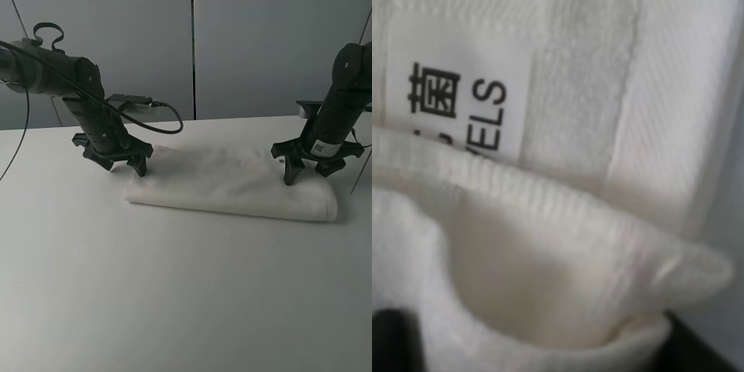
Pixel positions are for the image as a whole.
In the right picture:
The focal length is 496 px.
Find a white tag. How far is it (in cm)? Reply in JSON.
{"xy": [460, 93], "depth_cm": 10.5}
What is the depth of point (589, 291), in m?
0.103
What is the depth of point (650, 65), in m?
0.101
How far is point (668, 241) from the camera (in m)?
0.101
